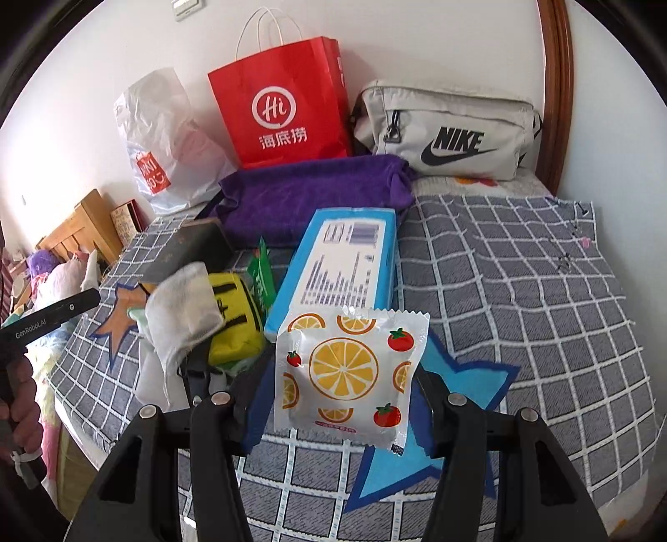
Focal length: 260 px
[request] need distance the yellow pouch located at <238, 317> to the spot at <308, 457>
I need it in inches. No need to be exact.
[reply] Around 5 inches.
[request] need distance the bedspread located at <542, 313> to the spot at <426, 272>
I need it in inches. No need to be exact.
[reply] Around 5 inches.
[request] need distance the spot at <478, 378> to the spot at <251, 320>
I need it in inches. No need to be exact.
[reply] Around 8 inches.
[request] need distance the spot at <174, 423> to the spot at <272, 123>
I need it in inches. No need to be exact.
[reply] Around 19 inches.
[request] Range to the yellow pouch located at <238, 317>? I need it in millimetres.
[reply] About 214 millimetres from the camera.
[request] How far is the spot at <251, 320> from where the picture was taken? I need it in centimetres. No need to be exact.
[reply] Roughly 21 centimetres from the viewpoint.
